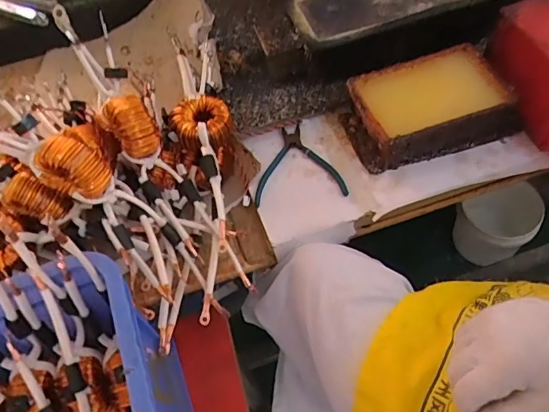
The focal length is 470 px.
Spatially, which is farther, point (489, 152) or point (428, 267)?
point (428, 267)

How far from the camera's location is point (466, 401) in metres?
0.35

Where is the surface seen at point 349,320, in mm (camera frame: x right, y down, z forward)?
(83, 126, 512)

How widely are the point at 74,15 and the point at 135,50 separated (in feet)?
0.42

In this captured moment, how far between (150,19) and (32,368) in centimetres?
63.0

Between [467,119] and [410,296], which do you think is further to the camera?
[467,119]

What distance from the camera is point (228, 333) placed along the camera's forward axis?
2.026 ft

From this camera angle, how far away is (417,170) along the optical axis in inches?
25.16

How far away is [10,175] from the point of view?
62.9cm

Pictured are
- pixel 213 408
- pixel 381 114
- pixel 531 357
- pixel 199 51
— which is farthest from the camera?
pixel 199 51

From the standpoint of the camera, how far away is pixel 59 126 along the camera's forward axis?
2.111ft

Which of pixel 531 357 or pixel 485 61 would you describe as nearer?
pixel 531 357

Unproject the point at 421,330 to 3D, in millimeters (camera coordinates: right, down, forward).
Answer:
(160, 134, 497)

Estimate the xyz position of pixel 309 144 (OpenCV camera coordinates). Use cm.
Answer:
(5.2, -9.0, 68.3)

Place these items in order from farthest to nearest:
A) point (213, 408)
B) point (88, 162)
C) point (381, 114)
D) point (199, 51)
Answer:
point (199, 51) → point (381, 114) → point (213, 408) → point (88, 162)

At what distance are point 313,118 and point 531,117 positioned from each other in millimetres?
303

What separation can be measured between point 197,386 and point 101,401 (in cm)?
11.4

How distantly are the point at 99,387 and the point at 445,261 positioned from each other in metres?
1.12

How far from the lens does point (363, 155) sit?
0.66 metres

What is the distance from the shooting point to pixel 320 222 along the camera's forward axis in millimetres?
616

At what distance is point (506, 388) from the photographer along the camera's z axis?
0.34m

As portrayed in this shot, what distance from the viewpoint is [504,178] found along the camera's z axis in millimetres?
590

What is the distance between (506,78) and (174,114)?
0.45 meters
